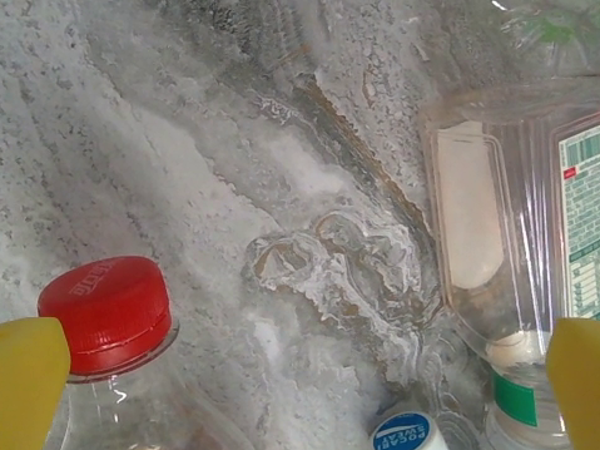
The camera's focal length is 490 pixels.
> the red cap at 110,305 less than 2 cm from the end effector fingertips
no
